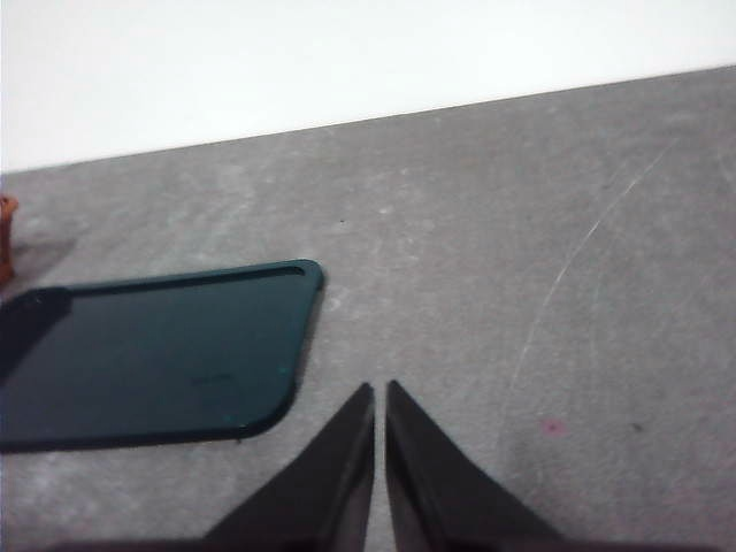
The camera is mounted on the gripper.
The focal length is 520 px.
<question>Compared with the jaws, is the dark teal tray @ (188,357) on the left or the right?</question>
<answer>left</answer>
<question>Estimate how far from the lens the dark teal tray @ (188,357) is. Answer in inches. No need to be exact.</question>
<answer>13 in</answer>
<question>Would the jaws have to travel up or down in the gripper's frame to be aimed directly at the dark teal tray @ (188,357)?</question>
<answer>down</answer>
